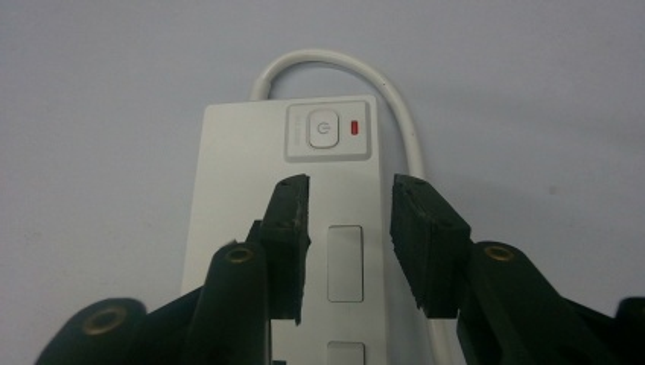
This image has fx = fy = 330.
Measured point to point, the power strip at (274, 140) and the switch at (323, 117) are 2.5 cm apart.
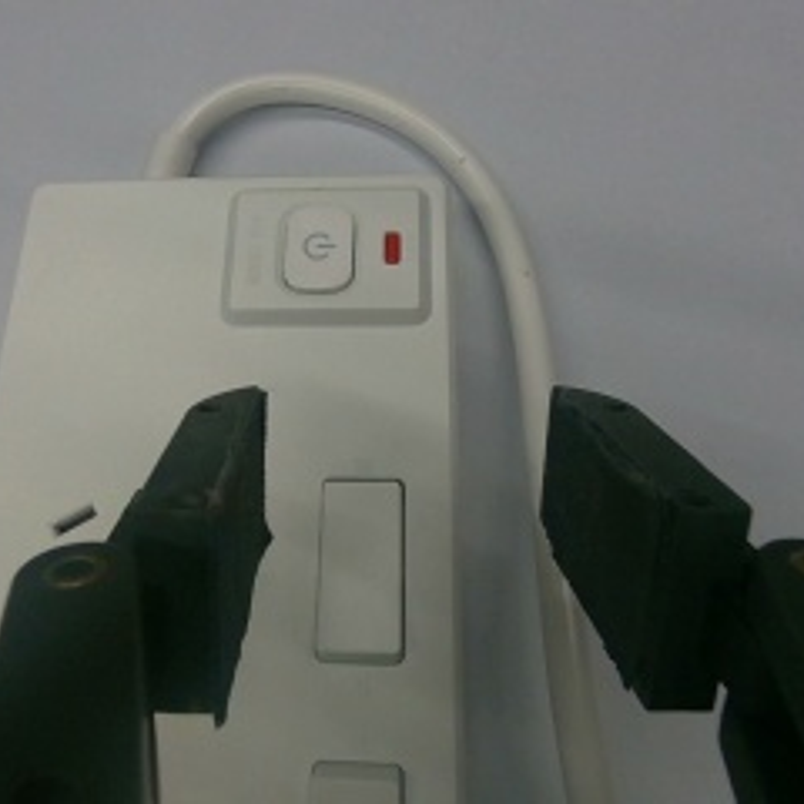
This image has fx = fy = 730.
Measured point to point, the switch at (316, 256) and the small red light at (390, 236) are 1.4 cm apart.
